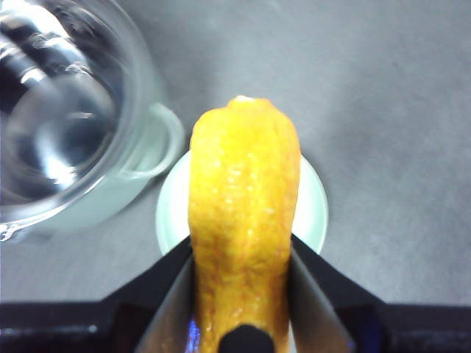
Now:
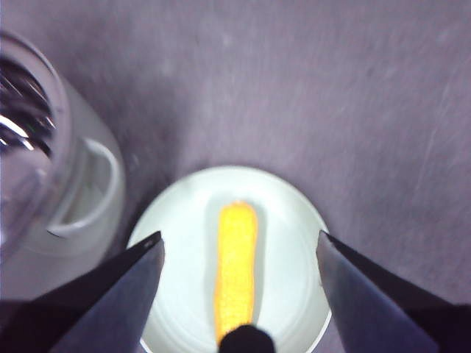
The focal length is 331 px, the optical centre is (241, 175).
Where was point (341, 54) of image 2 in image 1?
[378, 40]
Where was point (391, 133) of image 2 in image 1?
[401, 127]
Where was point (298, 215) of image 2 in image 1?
[306, 184]
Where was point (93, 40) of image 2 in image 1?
out of view
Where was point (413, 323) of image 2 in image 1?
on the gripper
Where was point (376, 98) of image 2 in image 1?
[397, 92]
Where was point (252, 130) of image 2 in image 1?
[282, 100]
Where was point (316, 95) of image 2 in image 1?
[346, 78]
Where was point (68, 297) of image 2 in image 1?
on the gripper
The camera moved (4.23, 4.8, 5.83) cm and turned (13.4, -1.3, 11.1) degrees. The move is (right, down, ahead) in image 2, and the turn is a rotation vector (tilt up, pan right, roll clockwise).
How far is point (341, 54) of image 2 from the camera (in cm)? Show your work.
Same point in image 1: (378, 40)
Lens distortion: small
Without the rotation = (378, 40) rotated by (-13.4, 1.3, -11.1) degrees = (357, 100)
Parallax in y = 100 − 54 = 46 px
Pixels from centre = 100 − 175 = -75 px
Depth = (focal length × move down − pixels from centre × move ahead) / parallax = (331 × 4.8 − (-75) × 5.83) / 46 = (1588.8 − (-437.25)) / 46 = 2026.05 / 46 = 44.0 cm
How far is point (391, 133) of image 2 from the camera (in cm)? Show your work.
Same point in image 1: (401, 127)
Lens distortion: small
Without the rotation = (401, 127) rotated by (-13.4, 1.3, -11.1) degrees = (403, 174)
Parallax in y = 174 − 133 = 41 px
Pixels from centre = 174 − 175 = -1 px
Depth = (focal length × move down − pixels from centre × move ahead) / parallax = (331 × 4.8 − (-1) × 5.83) / 41 = (1588.8 − (-5.83)) / 41 = 1594.63 / 41 = 38.9 cm
